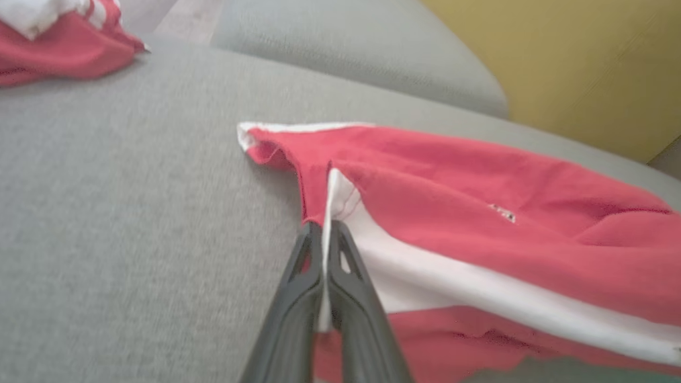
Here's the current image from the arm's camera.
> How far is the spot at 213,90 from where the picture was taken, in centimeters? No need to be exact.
Roughly 26cm from the viewpoint.
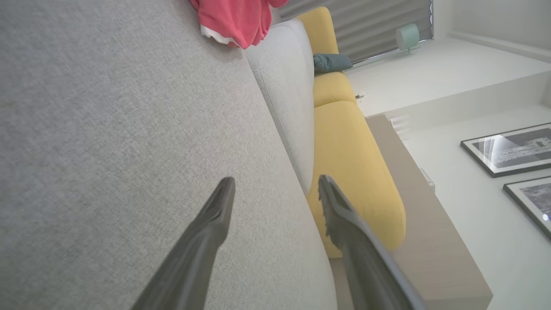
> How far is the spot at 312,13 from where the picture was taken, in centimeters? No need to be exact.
Roughly 239cm from the viewpoint.
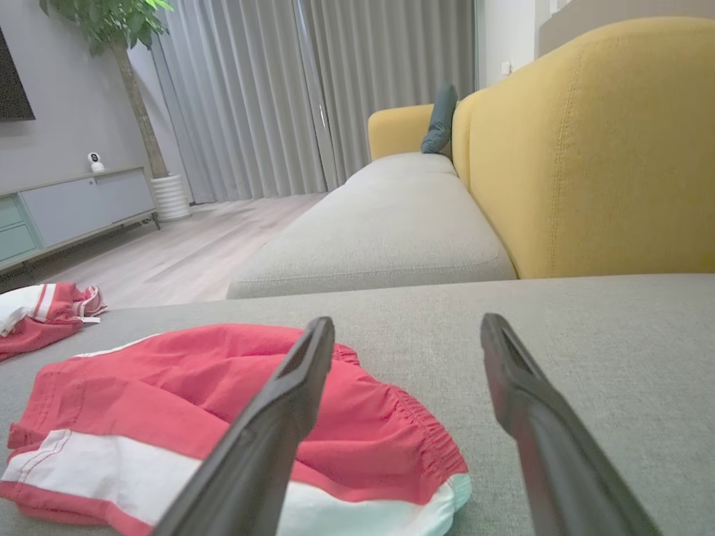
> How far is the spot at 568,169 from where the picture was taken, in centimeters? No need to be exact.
Roughly 50cm from the viewpoint.
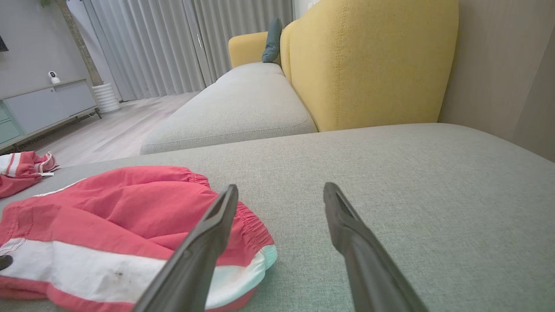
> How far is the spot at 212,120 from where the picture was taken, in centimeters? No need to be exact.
Roughly 67cm from the viewpoint.
